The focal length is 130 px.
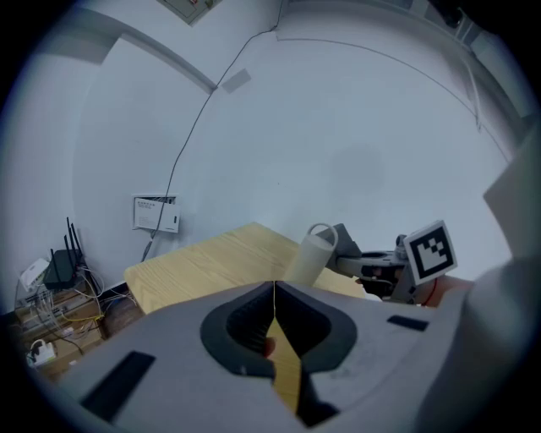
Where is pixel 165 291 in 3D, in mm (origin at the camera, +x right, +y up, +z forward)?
(-203, -141, 180)

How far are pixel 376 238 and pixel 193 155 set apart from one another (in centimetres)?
121.5

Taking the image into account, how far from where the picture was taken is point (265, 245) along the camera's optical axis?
0.50 metres

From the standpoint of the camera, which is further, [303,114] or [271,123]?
[271,123]

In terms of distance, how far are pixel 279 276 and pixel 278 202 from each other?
0.39 m

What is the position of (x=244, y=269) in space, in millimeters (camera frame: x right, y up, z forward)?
(-76, -144, 334)

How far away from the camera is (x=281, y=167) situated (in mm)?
627

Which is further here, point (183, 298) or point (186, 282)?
point (186, 282)

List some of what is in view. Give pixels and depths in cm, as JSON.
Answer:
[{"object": "container", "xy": [308, 253], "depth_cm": 20.1}]

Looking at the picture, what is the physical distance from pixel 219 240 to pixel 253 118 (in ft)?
2.30

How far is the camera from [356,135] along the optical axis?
18.87 inches

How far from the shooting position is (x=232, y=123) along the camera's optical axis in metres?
0.69

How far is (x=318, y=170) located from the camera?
568 mm

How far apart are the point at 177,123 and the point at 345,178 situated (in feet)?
3.20

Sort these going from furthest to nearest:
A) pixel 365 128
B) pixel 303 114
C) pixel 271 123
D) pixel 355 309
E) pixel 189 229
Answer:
pixel 189 229 → pixel 271 123 → pixel 303 114 → pixel 365 128 → pixel 355 309

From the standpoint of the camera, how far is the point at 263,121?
621mm

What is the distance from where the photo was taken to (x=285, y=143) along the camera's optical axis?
1.971 ft

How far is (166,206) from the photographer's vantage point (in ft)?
2.14
